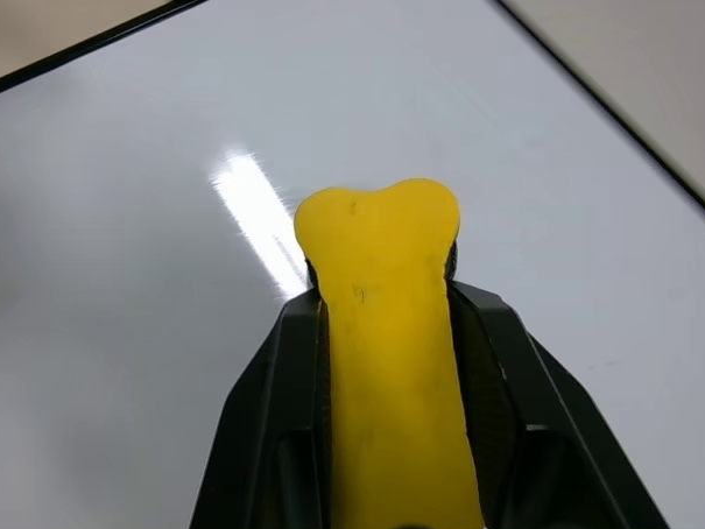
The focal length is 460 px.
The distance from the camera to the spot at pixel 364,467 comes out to 0.08 m.
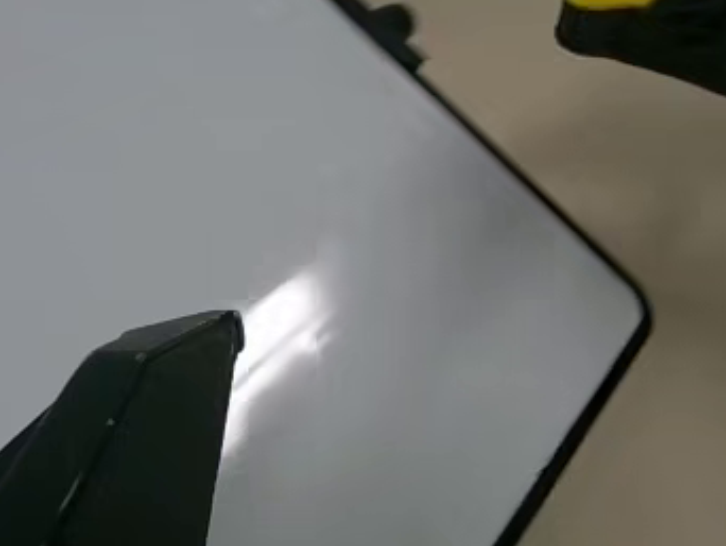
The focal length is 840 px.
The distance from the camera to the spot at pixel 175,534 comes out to 0.08 m.
